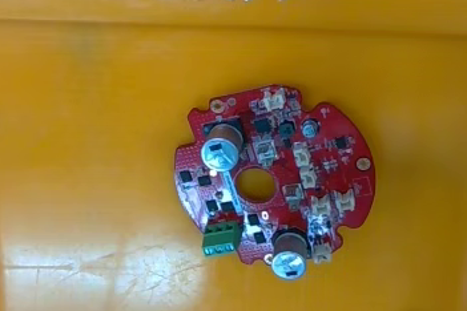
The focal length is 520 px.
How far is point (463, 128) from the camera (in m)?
0.25
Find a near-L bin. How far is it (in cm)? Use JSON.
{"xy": [85, 118], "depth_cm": 23.2}
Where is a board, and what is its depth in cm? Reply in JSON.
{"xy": [272, 180], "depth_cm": 24.4}
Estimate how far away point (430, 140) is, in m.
0.25
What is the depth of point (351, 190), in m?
0.24
